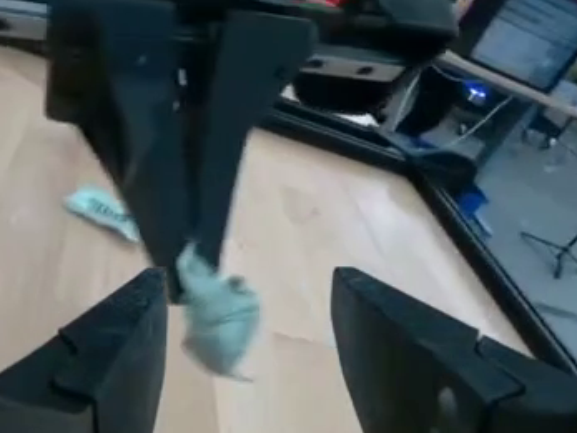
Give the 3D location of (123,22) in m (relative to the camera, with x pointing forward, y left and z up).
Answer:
(0.129, 0.041, 0.049)

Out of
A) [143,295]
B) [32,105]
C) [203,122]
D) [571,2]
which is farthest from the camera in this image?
[571,2]

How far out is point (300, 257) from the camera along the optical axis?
1.432 ft

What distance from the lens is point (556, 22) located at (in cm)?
245.0

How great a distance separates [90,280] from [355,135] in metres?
0.444

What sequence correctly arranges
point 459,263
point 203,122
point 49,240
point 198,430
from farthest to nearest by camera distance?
point 459,263 > point 49,240 > point 198,430 > point 203,122

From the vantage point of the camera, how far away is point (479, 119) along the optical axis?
3249 mm

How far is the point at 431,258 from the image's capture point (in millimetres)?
545

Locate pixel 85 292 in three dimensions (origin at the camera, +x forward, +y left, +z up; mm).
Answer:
(297, 117, -44)

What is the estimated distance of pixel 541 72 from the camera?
256.8 cm

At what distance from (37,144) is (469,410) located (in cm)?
38.9

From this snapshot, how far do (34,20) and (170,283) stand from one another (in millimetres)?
83

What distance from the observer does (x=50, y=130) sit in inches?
16.01

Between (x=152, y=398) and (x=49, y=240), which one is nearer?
(x=152, y=398)

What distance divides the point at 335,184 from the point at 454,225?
0.449ft

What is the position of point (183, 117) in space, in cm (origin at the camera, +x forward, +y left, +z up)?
(14.8, 3.0, 2.8)

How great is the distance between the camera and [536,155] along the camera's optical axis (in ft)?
15.581

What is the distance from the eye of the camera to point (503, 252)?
2.914 meters

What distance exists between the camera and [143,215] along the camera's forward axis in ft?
0.434

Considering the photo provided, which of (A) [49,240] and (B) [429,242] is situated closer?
(A) [49,240]

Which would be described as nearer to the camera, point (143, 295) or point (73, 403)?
point (73, 403)

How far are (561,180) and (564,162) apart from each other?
57.2cm

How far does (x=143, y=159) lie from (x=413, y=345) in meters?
0.080
